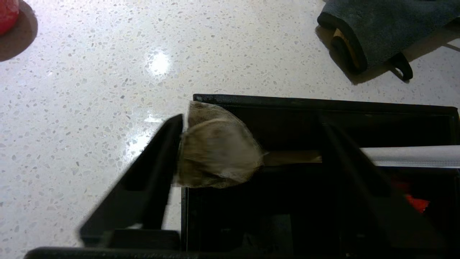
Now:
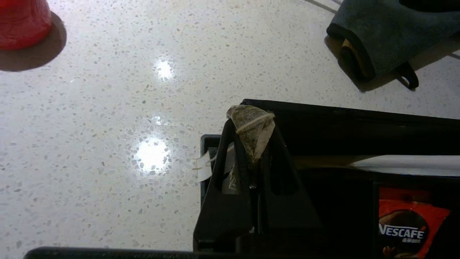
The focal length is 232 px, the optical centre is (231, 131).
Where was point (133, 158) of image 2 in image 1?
[111, 157]
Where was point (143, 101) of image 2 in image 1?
[122, 96]
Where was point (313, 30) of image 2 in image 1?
[303, 19]
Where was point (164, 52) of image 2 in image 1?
[144, 44]
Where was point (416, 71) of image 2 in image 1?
[410, 62]
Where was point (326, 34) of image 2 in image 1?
[317, 24]
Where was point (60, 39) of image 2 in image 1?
[31, 29]
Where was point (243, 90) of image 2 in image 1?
[228, 83]
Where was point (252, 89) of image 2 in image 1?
[238, 82]
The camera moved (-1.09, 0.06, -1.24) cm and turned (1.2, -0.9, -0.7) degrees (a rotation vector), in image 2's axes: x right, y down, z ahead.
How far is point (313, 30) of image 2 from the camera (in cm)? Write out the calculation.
In image 1: (303, 19)
Lens distortion: small
Without the rotation = (303, 19) rotated by (-1.2, 0.9, 0.7) degrees = (308, 25)
Parallax in x = 308 - 313 = -5 px, too small to triangulate
Depth ≈ 28.8 cm
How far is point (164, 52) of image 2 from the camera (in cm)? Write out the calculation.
In image 1: (144, 44)
Lens distortion: small
Without the rotation = (144, 44) rotated by (-1.2, 0.9, 0.7) degrees = (150, 49)
Parallax in x = 150 - 164 = -14 px
Pixels from centre = 150 - 231 = -81 px
Depth = (focal length · move right - pixels from centre · move ahead) / parallax = (232 · (-1.09) - (-81) · (-1.24)) / (-14) = (-252.88 - 100.44) / (-14) = -353.32 / (-14) = 25.2 cm
